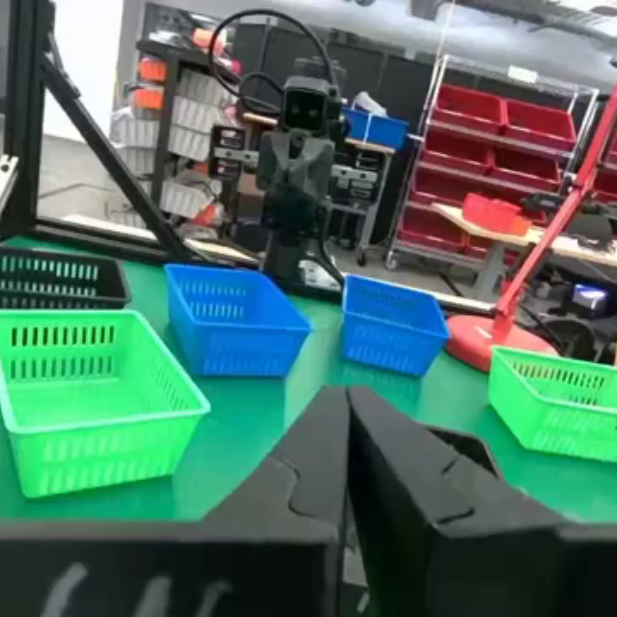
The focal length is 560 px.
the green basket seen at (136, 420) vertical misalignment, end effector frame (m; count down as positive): 0.11
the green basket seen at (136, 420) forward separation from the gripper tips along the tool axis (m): 0.17
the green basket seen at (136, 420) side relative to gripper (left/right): left
